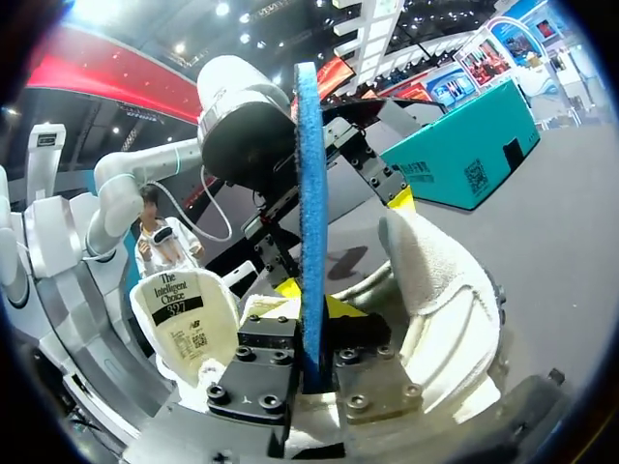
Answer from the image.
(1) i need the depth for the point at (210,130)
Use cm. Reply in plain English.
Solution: From where the picture was taken, the point at (210,130) is about 10.5 cm away.
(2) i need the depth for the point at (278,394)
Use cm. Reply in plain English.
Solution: From where the picture was taken, the point at (278,394) is about 4.1 cm away.
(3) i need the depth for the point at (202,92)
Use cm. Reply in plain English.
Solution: From where the picture was taken, the point at (202,92) is about 20.5 cm away.
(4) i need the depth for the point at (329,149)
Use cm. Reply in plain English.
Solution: From where the picture was taken, the point at (329,149) is about 14.5 cm away.
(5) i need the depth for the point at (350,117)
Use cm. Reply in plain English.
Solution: From where the picture was taken, the point at (350,117) is about 236.2 cm away.
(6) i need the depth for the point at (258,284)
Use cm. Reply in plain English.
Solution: From where the picture was taken, the point at (258,284) is about 67.1 cm away.
